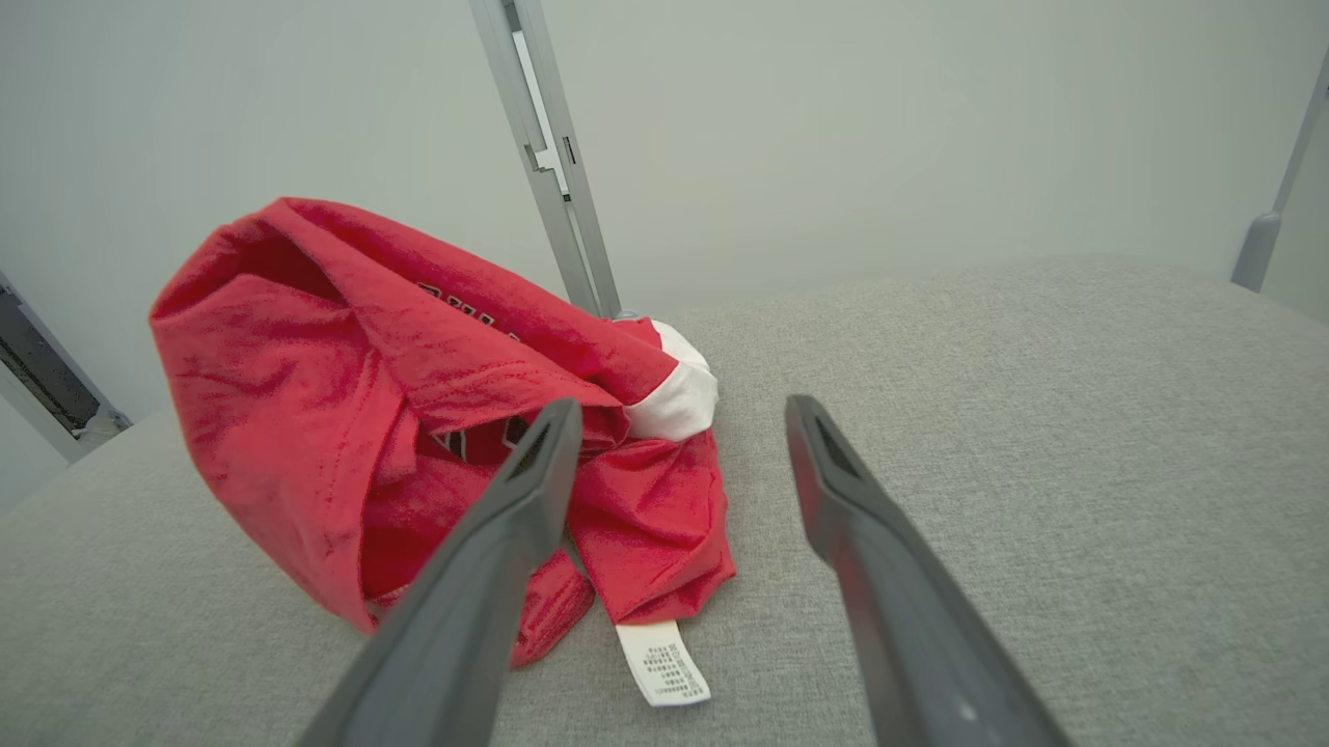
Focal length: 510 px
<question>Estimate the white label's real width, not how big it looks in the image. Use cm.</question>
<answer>The breadth of the white label is about 2.2 cm.</answer>
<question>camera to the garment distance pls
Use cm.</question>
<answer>From the viewpoint of this photo, the garment is 18.4 cm away.</answer>
